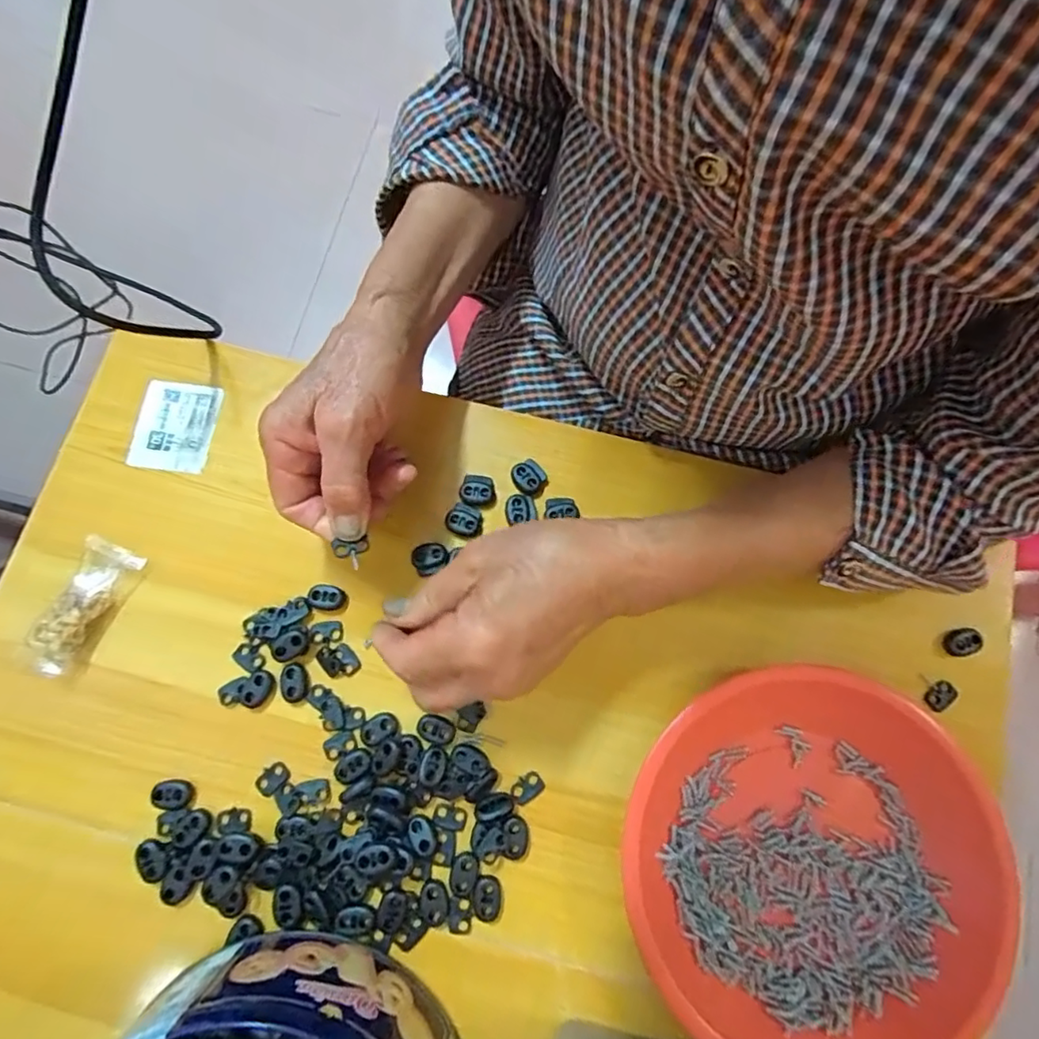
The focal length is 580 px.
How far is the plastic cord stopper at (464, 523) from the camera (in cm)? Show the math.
Opposite edges: (444, 521), (483, 521)
Physical size ~ 2.4 cm
Apparent size = 483 - 444 = 39 px
Depth = focal length * physical size / apparent size = 580 * 2.4 / 39 = 35.7 cm
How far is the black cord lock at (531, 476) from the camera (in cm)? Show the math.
Opposite edges: (514, 465), (542, 493)
Physical size ~ 2.5 cm
Apparent size = sqrt((542 - 514)**2 + (493 - 465)**2) = 40 px
Depth = focal length * physical size / apparent size = 580 * 2.5 / 40 = 36.2 cm
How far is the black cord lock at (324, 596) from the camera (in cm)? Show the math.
Opposite edges: (306, 598), (348, 598)
Physical size ~ 2.5 cm
Apparent size = 348 - 306 = 42 px
Depth = focal length * physical size / apparent size = 580 * 2.5 / 42 = 34.5 cm
